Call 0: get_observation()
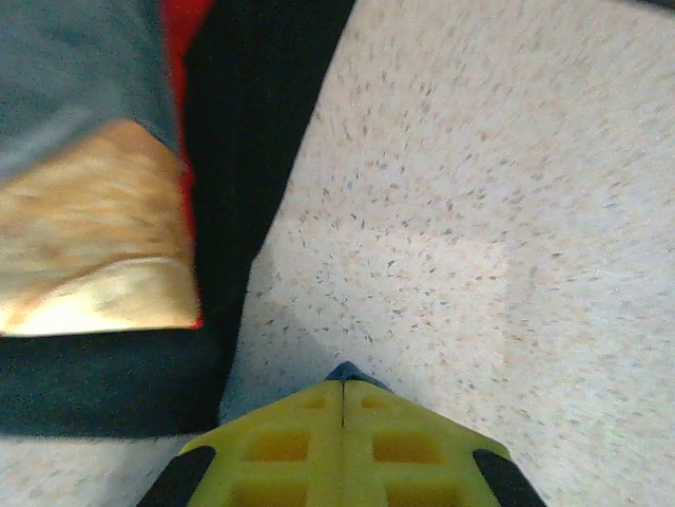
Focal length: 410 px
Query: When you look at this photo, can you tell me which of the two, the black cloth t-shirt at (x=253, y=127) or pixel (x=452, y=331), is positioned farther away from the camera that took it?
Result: pixel (x=452, y=331)
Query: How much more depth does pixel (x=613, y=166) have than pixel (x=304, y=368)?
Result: 1.9 inches
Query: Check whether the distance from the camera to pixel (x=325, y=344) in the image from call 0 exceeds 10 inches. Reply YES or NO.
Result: NO
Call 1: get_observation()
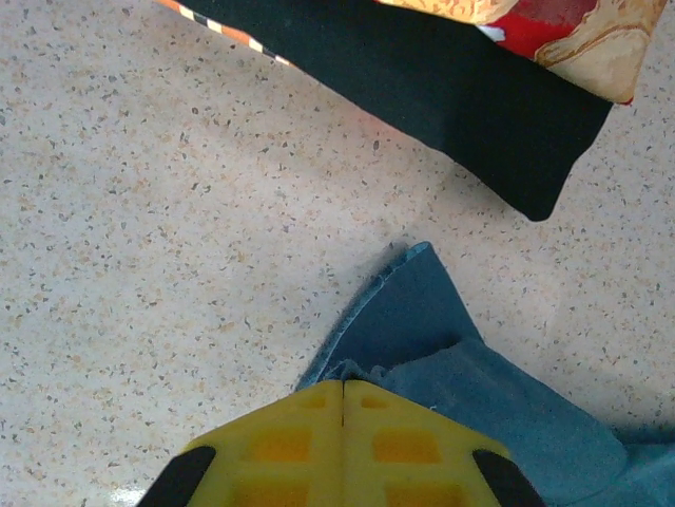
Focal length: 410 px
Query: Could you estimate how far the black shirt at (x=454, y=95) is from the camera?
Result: 6.8 inches
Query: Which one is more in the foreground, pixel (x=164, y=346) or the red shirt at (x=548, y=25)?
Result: the red shirt at (x=548, y=25)
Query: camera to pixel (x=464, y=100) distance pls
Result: 6.8 inches
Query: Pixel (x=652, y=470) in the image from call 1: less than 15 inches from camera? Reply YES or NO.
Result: YES
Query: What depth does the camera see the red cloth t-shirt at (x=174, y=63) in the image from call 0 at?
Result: 4.6 inches
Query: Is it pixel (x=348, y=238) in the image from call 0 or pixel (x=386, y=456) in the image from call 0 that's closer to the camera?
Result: pixel (x=386, y=456) in the image from call 0
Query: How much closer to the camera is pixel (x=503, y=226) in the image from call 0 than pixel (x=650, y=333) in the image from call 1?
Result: 1.4 inches
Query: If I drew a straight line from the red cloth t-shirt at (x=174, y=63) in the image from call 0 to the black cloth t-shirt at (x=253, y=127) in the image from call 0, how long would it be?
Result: 2.2 inches
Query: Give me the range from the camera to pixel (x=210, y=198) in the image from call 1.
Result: 8.5 inches
